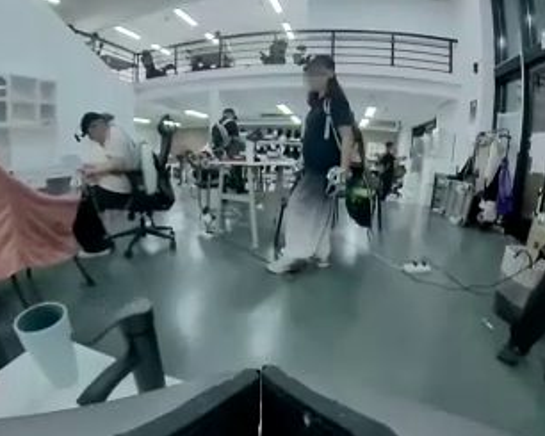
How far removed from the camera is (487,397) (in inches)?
30.82

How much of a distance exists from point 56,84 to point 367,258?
432.8 cm

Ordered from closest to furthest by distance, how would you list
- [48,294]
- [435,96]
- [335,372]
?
[335,372], [48,294], [435,96]

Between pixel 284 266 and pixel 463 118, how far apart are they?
475.4cm

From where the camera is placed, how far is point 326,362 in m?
1.045

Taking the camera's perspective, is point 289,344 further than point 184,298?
No

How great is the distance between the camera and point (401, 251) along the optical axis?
7.973ft

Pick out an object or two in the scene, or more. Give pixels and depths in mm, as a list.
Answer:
- black faucet (130, 346): 258 mm
- pale cup (47, 342): 278 mm

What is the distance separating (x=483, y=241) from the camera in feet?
9.582

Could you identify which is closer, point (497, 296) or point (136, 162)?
point (497, 296)

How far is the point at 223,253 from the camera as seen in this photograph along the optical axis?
86.47 inches

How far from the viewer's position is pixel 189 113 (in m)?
6.378

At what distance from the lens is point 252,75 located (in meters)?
5.426

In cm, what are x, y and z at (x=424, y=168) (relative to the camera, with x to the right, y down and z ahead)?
(317.0, -107.5, 521.5)

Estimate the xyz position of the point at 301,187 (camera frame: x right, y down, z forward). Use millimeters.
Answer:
(212, -219, 1927)

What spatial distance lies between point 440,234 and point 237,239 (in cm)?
253.8

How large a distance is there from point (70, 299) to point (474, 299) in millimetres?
2605

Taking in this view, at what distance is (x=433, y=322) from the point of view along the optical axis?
131.2 cm
